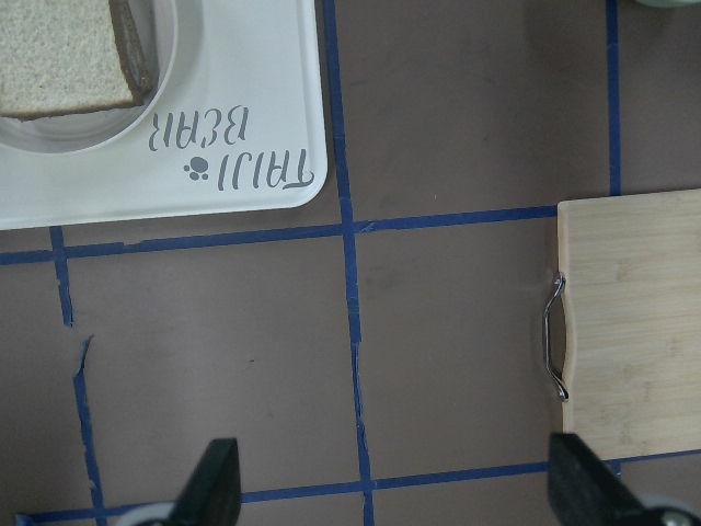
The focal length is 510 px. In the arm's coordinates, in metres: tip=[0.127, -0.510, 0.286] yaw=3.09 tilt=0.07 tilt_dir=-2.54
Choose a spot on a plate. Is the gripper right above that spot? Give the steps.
Plate: at (64, 134)
Spot straight below the gripper: (350, 305)
Gap right in the picture: about -0.231 m
Gap up in the picture: about 0.151 m
Picture right, in the arm's axes = (cos(yaw), sin(yaw)) = (cos(3.09), sin(3.09)) = (-0.999, 0.052)
Picture up, in the arm's axes = (-sin(yaw), cos(yaw)) = (-0.052, -0.999)
Move = gap right * picture right + gap up * picture up = -0.231 * (-0.999, 0.052) + 0.151 * (-0.052, -0.999) = (0.223, -0.163) m
Goal = tip + move = (0.127, -0.510) + (0.223, -0.163) = (0.350, -0.673) m
Length of the move = sqrt(0.223^2 + (-0.163)^2) = 0.276 m
Lined up (within 0.02 m)? 0.276 >= 0.02, so no
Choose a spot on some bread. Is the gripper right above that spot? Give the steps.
Bread: at (71, 54)
Spot straight below the gripper: (350, 305)
Gap right in the picture: about -0.202 m
Gap up in the picture: about 0.201 m
Picture right, in the arm's axes = (cos(yaw), sin(yaw)) = (cos(3.09), sin(3.09)) = (-0.999, 0.052)
Picture up, in the arm's axes = (-sin(yaw), cos(yaw)) = (-0.052, -0.999)
Move = gap right * picture right + gap up * picture up = -0.202 * (-0.999, 0.052) + 0.201 * (-0.052, -0.999) = (0.191, -0.211) m
Goal = tip + move = (0.127, -0.510) + (0.191, -0.211) = (0.318, -0.721) m
Length of the move = sqrt(0.191^2 + (-0.211)^2) = 0.285 m
Lined up (within 0.02 m)? 0.285 >= 0.02, so no
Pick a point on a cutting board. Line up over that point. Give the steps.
Cutting board: at (631, 247)
Spot straight below the gripper: (350, 305)
Gap right in the picture: about 0.243 m
Gap up in the picture: about 0.046 m
Picture right, in the arm's axes = (cos(yaw), sin(yaw)) = (cos(3.09), sin(3.09)) = (-0.999, 0.052)
Picture up, in the arm's axes = (-sin(yaw), cos(yaw)) = (-0.052, -0.999)
Move = gap right * picture right + gap up * picture up = 0.243 * (-0.999, 0.052) + 0.046 * (-0.052, -0.999) = (-0.245, -0.033) m
Goal = tip + move = (0.127, -0.510) + (-0.245, -0.033) = (-0.118, -0.543) m
Length of the move = sqrt((-0.245)^2 + (-0.033)^2) = 0.247 m
Already lined up (within 0.02 m)? 0.247 >= 0.02, so no
